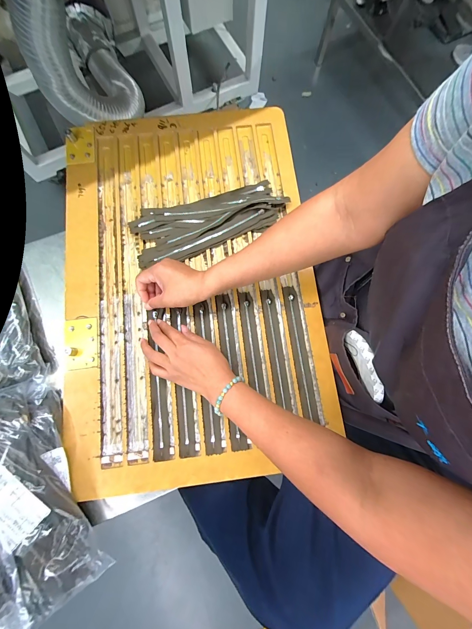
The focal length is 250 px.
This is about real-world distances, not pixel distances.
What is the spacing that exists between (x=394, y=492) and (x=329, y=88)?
1.83m

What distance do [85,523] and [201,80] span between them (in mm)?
1935

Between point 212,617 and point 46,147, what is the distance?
1.95 m

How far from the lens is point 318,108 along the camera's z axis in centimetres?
133.4

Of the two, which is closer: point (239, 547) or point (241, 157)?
point (239, 547)

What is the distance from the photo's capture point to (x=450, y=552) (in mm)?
177

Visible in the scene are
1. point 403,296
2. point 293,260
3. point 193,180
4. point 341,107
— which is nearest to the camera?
point 403,296

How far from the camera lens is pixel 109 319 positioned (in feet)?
1.46

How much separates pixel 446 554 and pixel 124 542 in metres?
1.01

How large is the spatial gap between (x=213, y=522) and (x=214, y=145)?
733 mm

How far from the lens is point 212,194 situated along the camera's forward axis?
50.0 cm

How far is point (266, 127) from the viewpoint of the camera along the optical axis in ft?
1.73

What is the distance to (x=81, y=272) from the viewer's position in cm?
45.6

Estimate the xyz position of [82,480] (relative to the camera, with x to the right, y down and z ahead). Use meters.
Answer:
(-0.237, 0.256, 0.385)

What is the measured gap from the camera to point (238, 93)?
1.17m

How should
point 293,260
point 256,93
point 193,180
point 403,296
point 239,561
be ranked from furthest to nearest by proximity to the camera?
point 256,93 → point 193,180 → point 239,561 → point 293,260 → point 403,296

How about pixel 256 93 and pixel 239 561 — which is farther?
pixel 256 93

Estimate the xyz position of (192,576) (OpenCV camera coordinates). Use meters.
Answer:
(-0.153, 0.922, 0.879)

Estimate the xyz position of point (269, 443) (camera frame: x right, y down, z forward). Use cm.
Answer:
(4.1, 15.6, 30.1)

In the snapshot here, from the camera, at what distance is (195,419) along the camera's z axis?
0.41 m

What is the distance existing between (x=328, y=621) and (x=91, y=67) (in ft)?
5.51

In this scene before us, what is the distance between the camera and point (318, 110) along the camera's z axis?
1.34 m
